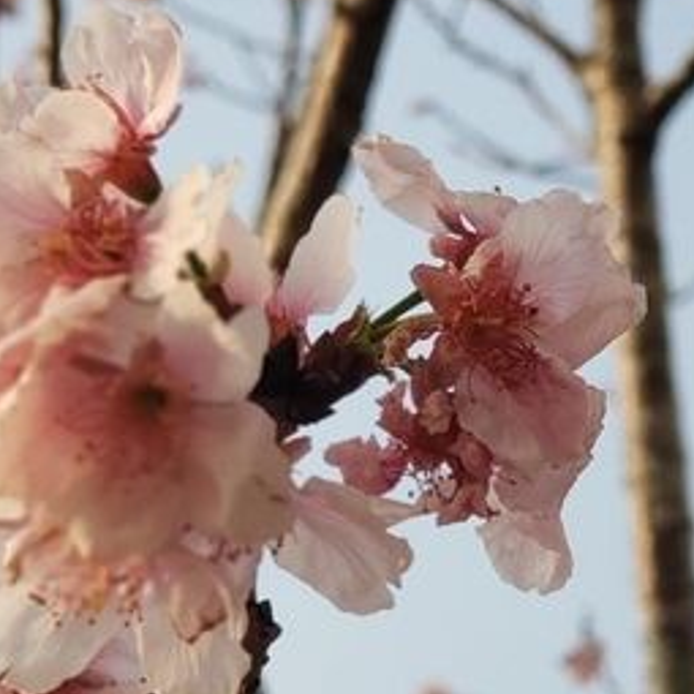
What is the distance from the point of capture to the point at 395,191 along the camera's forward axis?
0.98 metres

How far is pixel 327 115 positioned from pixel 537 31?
3.69ft

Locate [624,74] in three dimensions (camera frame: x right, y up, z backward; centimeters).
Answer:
(49, 48, -334)

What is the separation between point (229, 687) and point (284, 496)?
0.57 feet

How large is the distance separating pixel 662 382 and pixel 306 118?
902 mm

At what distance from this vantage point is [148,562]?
782mm

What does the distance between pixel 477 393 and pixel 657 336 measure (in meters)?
2.34

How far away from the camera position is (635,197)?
324 cm

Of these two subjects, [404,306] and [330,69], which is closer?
[404,306]

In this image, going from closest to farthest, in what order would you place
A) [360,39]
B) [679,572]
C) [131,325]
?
1. [131,325]
2. [360,39]
3. [679,572]

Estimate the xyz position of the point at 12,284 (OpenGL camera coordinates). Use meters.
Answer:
(-0.14, 0.03, -0.79)

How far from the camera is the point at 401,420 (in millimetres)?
917

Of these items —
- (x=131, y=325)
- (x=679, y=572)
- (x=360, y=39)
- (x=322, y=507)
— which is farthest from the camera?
(x=679, y=572)

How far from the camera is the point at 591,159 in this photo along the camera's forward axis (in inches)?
149

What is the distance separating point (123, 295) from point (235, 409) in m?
0.06

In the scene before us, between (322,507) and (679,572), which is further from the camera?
(679,572)

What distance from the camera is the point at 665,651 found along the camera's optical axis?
9.97 feet

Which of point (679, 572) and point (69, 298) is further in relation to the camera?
point (679, 572)

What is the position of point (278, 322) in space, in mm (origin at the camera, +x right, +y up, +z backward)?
(-31, 11, -889)

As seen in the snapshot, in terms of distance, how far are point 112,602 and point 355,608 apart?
0.37 ft

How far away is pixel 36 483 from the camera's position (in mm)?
751

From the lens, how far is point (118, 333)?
0.75 meters

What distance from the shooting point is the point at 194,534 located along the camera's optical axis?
79cm
